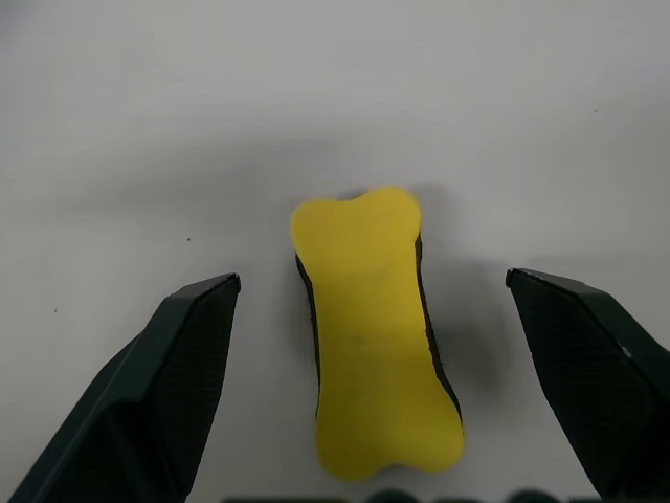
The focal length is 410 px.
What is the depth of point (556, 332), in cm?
8.2
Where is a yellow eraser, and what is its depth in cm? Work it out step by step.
Pixel: (375, 336)
Edges: (344, 201), (395, 465)
Span in pixels = sqrt((395 - 344)^2 + (465 - 201)^2) = 269 px
True span ≈ 6.3 cm
Depth = focal length * true span / span in pixels = 410 * 6.3 / 269 = 9.6 cm
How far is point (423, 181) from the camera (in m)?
0.125
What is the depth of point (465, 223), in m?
0.120
